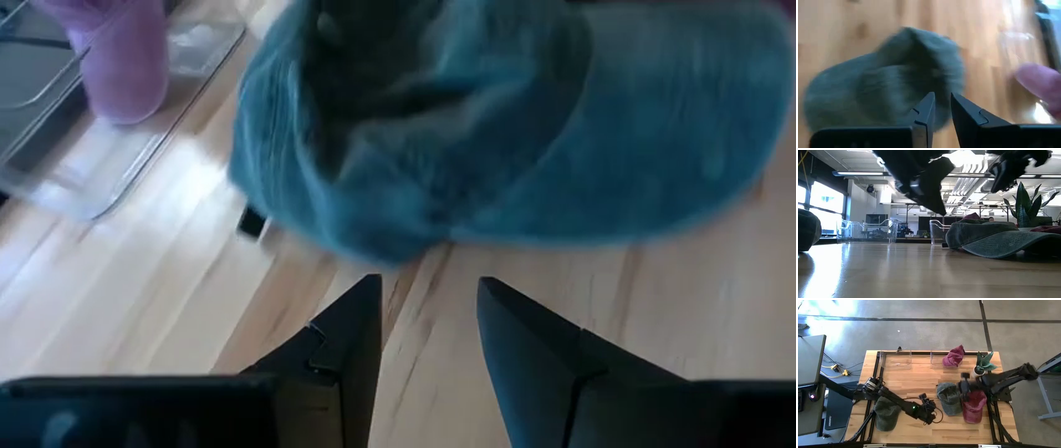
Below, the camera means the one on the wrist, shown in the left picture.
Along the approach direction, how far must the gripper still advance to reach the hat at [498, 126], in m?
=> The gripper's remaining advance to be level with the hat at [498, 126] is 0.074 m.
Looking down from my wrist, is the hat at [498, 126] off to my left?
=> no
